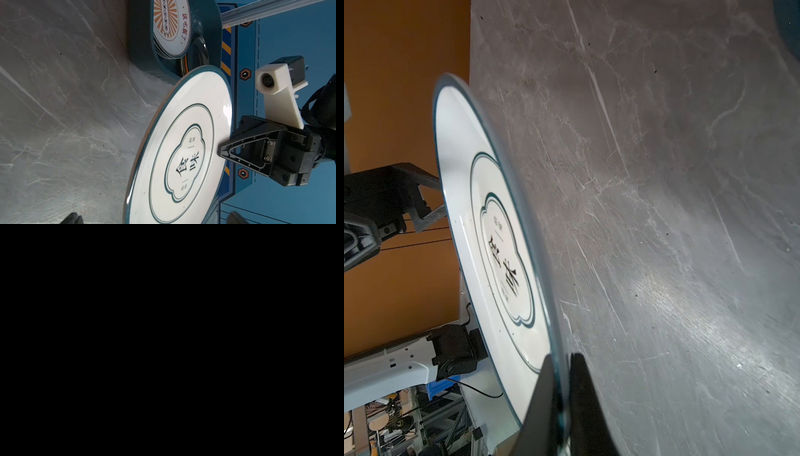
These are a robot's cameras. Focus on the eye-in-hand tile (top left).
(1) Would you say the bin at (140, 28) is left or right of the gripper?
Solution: left
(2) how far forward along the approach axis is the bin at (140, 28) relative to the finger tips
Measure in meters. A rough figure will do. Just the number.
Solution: 0.25
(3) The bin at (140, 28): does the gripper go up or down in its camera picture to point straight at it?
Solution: up
